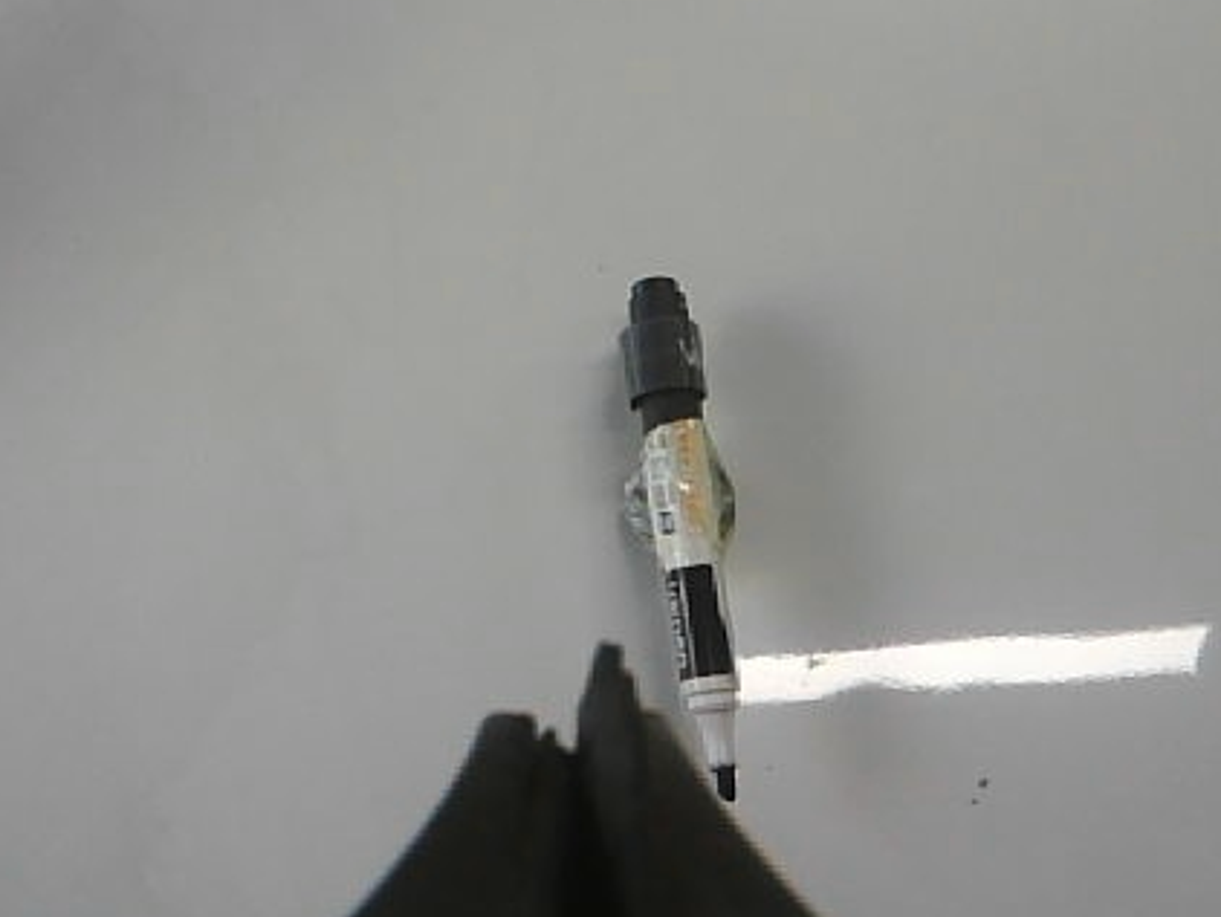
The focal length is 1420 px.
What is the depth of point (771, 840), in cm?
36.6
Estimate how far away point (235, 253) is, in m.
0.413
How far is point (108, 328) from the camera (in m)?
0.409
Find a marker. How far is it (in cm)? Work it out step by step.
Position in the image: (678, 496)
Edge pixels: (668, 278), (691, 719)
Span in pixels = sqrt((691 - 668)^2 + (719 - 278)^2) = 442 px
True span ≈ 11.6 cm
Depth = focal length * true span / span in pixels = 1420 * 11.6 / 442 = 37.3 cm
